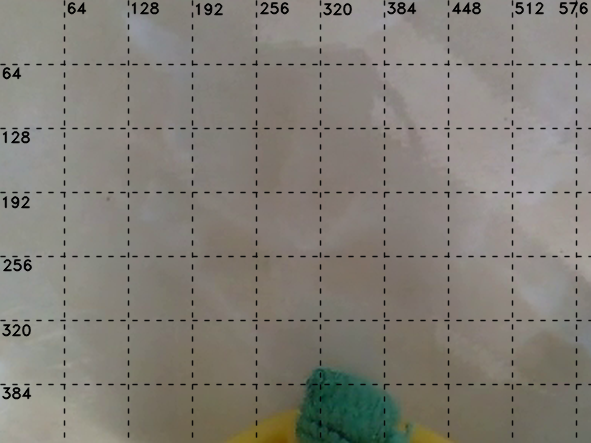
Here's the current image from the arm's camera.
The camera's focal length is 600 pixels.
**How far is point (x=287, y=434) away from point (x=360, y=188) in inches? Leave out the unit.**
1.5

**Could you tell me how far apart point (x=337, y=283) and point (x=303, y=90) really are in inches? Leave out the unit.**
1.2

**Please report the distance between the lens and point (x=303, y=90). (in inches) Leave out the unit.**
3.4

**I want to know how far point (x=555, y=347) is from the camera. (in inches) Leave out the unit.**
3.7

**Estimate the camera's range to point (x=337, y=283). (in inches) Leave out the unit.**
3.6

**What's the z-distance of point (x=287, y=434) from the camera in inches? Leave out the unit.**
3.3

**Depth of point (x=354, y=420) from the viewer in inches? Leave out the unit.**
3.3

